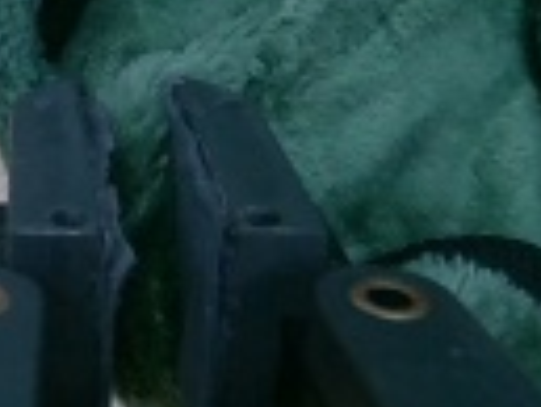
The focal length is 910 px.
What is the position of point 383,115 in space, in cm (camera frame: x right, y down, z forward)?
(1.3, -1.1, 11.6)

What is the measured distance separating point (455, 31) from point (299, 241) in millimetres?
57

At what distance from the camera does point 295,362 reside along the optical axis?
0.273ft

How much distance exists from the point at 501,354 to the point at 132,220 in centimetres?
3.8

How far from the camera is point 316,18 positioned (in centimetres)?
10.5

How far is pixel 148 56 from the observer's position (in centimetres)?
10.1

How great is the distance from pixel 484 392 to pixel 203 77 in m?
0.05

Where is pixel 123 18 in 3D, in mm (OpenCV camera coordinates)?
(-17, -21, 103)

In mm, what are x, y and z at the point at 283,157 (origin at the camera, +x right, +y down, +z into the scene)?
(1, -4, 89)

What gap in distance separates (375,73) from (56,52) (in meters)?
0.04

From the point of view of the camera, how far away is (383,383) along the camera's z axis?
0.07 metres

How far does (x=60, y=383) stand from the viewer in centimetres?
8.0

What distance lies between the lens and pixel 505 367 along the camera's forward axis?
71 millimetres

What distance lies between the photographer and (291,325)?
0.08 metres

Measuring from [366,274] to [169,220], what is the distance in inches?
0.94

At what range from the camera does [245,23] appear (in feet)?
0.35

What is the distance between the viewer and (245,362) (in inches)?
3.26
